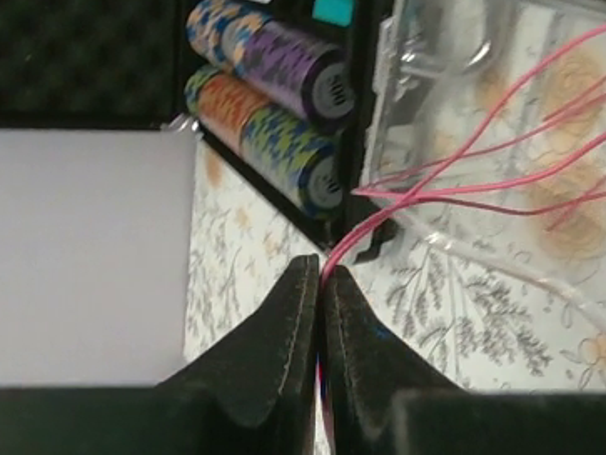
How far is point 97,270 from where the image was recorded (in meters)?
0.60

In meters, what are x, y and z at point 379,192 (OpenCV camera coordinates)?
(0.033, -0.015, 0.282)

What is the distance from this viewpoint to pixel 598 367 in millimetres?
227

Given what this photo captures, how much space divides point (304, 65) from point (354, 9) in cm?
4.3

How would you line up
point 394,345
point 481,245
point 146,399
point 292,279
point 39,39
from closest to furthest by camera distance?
point 146,399 → point 394,345 → point 292,279 → point 481,245 → point 39,39

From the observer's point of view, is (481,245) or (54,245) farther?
(54,245)

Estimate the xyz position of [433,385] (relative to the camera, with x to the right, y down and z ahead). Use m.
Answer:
(0.016, 0.019, 0.080)

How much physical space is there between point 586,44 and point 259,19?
190 mm

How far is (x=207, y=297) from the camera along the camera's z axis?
0.60 metres

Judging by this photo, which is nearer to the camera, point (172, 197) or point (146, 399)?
point (146, 399)

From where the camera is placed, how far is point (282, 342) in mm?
95

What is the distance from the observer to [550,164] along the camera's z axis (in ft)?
0.76

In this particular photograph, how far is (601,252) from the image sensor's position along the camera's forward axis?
218mm

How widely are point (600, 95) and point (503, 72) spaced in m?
0.04

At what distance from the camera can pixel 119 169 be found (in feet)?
1.84

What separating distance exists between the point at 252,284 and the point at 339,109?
0.733 ft

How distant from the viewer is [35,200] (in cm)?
54.5

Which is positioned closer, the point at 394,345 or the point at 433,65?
the point at 394,345

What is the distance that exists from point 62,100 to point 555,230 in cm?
34.2

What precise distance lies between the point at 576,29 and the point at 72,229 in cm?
46.6

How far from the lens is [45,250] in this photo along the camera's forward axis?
57.1cm

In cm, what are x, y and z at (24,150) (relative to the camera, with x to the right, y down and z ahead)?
(-21.9, -6.1, 52.0)

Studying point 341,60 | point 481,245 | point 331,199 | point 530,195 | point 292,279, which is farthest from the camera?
point 331,199
